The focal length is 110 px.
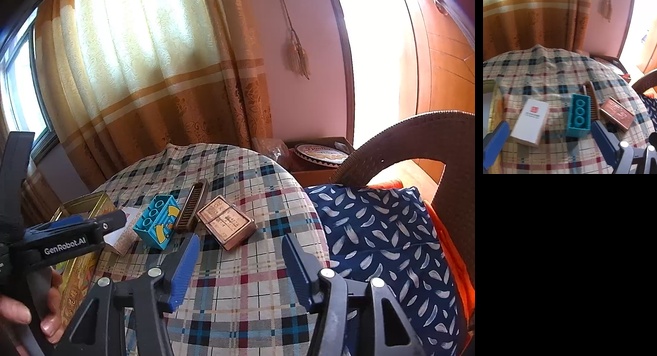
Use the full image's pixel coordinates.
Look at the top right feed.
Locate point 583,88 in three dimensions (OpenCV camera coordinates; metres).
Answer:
(0.031, 0.003, 0.251)

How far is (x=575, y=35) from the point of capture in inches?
21.87

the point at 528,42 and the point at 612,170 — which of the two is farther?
the point at 528,42

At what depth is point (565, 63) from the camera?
0.973ft

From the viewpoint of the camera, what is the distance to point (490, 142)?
0.196 feet

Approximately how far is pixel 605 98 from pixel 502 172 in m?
0.245

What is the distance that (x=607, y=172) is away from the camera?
13.1cm

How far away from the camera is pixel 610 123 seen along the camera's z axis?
7.78 inches

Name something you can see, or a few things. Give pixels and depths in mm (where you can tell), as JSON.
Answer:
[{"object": "brown comb", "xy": [592, 101]}, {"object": "white box", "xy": [530, 121], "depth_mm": 155}, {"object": "copper-coloured box", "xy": [617, 114], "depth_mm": 194}, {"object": "teal toy brick", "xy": [578, 118], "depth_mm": 157}]

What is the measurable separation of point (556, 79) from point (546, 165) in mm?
188

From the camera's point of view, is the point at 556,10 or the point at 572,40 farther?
the point at 572,40

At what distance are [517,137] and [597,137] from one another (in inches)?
4.40

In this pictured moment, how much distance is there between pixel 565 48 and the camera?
608mm

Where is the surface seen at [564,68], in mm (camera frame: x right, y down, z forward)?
(-13, -50, 287)

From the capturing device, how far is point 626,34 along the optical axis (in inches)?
32.61

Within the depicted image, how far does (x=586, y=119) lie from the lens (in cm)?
15.8

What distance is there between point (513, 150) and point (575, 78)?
20.8 cm

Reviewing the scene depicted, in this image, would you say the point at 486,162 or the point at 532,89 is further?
the point at 532,89
